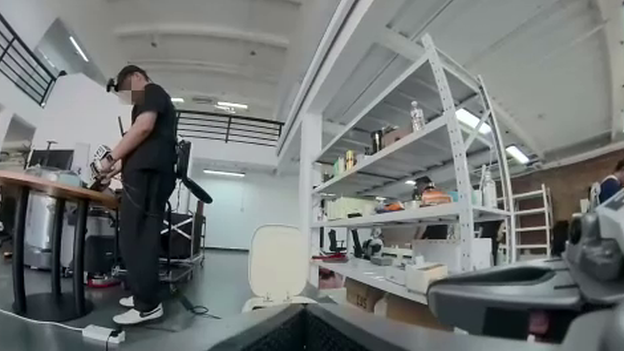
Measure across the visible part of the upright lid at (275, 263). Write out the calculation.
Real size ≈ 18.1 cm
Edges: (248, 263), (306, 263)
Apparent size = 306 - 248 = 58 px
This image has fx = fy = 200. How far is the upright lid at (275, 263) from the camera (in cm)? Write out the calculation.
Depth = focal length * real size / apparent size = 200 * 18.1 / 58 = 62.4 cm
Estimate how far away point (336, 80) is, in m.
2.02
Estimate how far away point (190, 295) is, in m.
1.52
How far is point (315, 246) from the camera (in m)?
2.45
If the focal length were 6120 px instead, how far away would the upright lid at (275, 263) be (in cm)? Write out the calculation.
Depth = focal length * real size / apparent size = 6120 * 18.1 / 58 = 1909.9 cm
